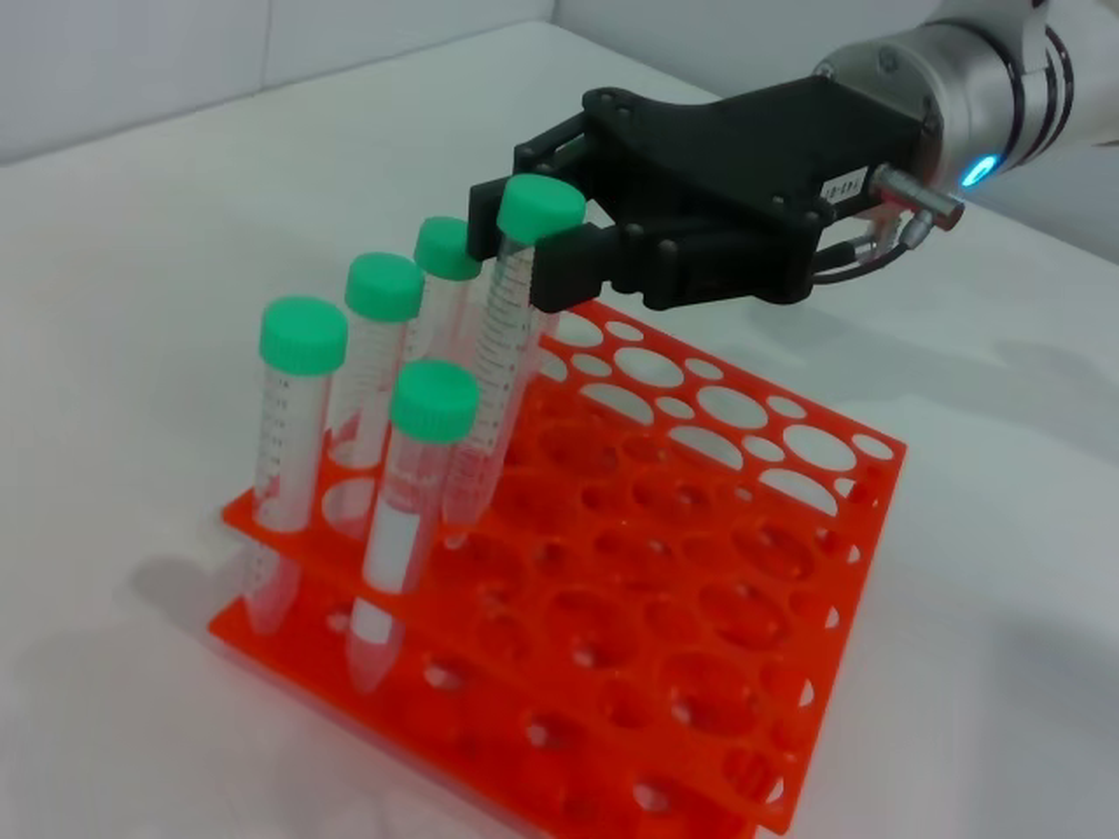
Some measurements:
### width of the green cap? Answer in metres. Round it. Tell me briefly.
0.02 m wide.

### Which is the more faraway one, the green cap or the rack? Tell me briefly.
The rack is deeper.

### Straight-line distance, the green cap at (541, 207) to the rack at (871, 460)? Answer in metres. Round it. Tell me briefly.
roughly 0.19 m

